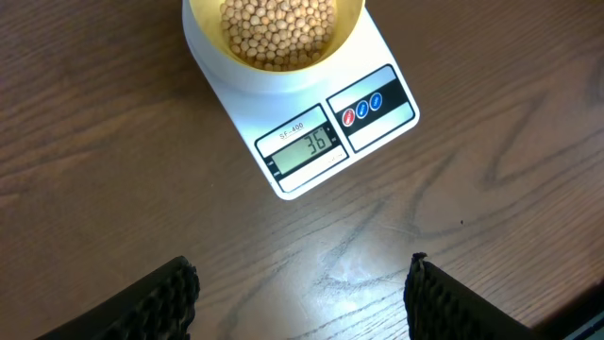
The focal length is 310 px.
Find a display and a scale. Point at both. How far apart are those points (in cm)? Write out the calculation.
Display: pixel (313, 143), depth: about 27.1 cm
Scale: pixel (315, 117), depth: about 26.8 cm
Offset across the image: about 2.2 cm
Depth offset = 27.1 - 26.8 = 0.3 cm
Distance = sqrt(offset across the image^2 + depth offset^2) = sqrt(2.2^2 + 0.3^2) = 2.2 cm
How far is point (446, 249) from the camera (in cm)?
30.1
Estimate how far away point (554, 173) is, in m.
0.31
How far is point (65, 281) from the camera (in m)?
0.27
